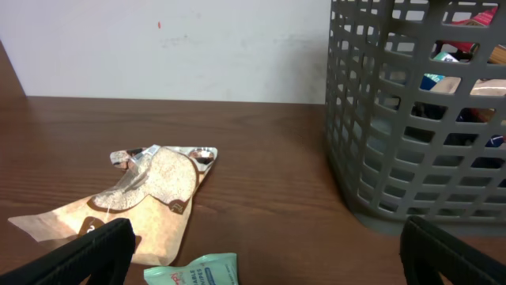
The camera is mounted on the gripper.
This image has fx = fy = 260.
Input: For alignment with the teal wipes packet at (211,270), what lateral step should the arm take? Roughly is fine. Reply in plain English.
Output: Roughly 38 millimetres to the left for the teal wipes packet at (211,270).
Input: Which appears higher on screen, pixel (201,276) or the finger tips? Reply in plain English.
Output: In the 2D image, the finger tips appear higher than pixel (201,276).
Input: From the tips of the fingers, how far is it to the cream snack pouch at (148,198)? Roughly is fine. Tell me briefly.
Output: 252 millimetres, roughly.
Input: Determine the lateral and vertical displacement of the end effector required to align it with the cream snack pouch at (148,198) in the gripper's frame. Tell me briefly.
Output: Go 129 millimetres to the left and 124 millimetres down.
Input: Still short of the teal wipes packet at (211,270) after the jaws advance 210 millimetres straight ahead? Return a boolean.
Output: False
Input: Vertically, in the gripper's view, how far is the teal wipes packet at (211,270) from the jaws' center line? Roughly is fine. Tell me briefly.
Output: Target offset 128 millimetres down.
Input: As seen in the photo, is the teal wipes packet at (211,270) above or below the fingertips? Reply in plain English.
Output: The teal wipes packet at (211,270) appears below the fingertips in the photo.
